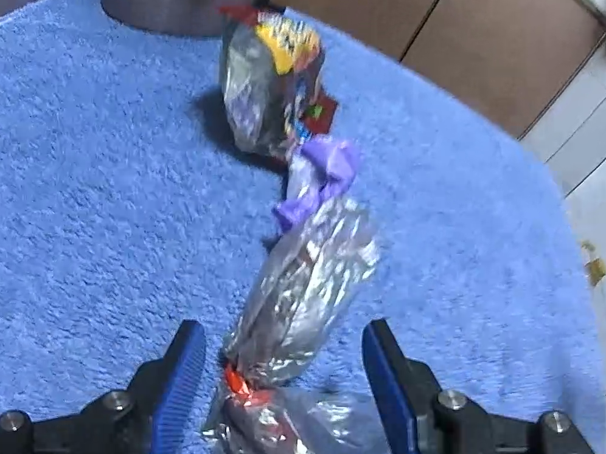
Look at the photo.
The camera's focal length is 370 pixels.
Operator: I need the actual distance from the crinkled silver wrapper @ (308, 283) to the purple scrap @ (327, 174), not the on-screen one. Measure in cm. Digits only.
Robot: 7.1
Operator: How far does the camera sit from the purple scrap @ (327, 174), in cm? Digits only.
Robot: 17.9
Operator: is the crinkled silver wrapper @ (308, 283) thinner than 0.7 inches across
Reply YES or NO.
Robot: NO
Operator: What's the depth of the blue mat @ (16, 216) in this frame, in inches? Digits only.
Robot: 5.5
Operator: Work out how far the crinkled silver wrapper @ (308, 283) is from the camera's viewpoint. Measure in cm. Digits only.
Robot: 12.6
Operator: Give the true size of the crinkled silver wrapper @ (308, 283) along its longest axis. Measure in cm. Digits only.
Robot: 7.8
